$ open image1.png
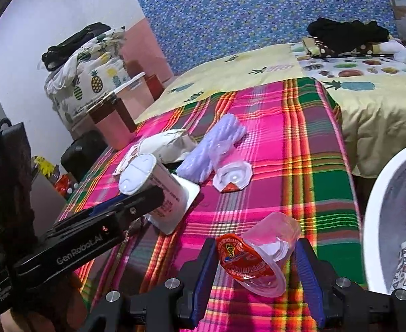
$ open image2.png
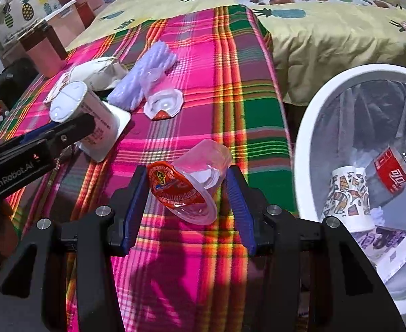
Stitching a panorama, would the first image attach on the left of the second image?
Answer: Yes
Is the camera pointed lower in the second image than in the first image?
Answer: Yes
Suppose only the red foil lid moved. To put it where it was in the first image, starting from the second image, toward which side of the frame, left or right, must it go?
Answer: Right
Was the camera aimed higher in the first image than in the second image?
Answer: Yes
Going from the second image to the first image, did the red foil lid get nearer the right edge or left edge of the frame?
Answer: Right edge
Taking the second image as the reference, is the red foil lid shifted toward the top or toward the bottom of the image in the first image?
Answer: Toward the bottom
